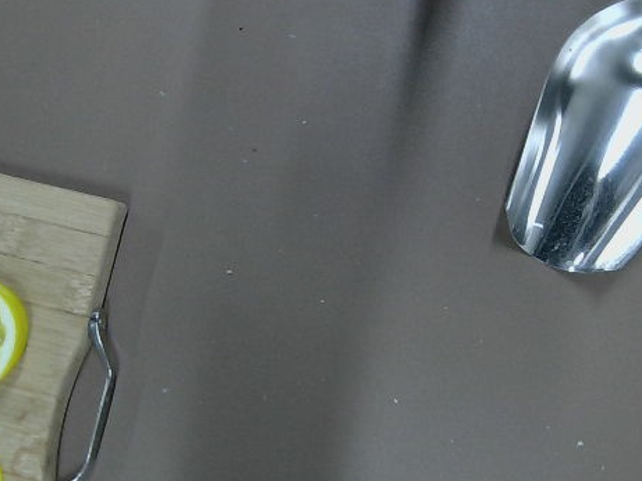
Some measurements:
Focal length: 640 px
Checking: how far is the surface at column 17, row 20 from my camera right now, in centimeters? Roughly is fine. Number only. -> 39
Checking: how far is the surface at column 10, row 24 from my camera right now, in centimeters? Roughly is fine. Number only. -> 39
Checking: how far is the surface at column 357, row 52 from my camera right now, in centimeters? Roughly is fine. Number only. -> 37
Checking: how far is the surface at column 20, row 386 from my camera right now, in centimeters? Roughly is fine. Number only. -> 36
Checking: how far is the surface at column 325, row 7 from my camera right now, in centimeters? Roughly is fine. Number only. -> 38
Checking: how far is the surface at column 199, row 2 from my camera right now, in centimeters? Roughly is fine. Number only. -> 38
